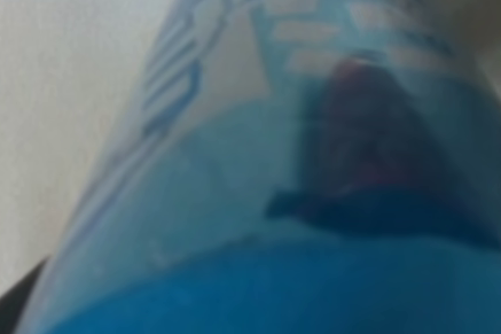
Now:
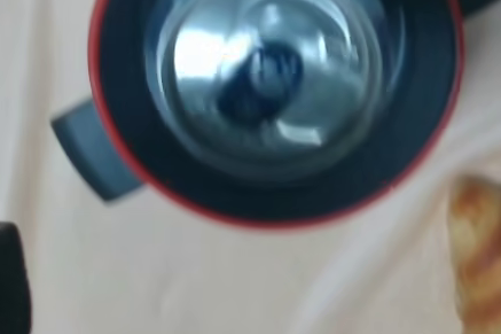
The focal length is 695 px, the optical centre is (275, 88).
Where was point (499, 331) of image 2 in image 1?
out of view
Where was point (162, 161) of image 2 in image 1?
out of view
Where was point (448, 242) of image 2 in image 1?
out of view
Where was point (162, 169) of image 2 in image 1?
out of view
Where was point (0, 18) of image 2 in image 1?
out of view
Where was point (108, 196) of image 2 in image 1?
out of view
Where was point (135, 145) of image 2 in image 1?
out of view
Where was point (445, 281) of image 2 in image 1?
out of view
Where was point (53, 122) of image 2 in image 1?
out of view
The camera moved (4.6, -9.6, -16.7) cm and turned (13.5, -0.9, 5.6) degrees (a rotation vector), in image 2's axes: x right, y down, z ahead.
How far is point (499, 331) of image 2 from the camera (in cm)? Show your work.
In image 1: out of view, so can't triangulate
Depth by eye ~ 33.7 cm
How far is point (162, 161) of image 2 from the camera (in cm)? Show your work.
In image 1: out of view, so can't triangulate
Depth by eye ~ 30.0 cm
